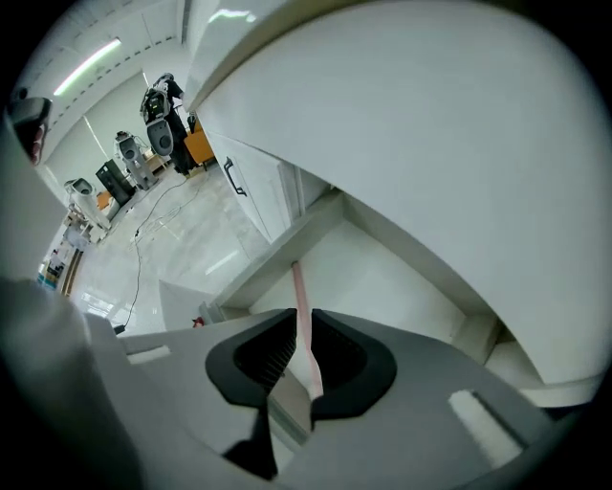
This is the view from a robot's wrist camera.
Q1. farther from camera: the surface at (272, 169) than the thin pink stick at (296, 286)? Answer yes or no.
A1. no

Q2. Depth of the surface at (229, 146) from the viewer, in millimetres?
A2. It's 262mm away.

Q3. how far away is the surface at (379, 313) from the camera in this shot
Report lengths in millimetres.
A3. The camera is 149mm from the surface at (379, 313).

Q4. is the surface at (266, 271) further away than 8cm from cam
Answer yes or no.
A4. yes

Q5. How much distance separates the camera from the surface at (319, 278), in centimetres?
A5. 18.5cm or so.

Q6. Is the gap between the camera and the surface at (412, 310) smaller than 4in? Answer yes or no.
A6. no

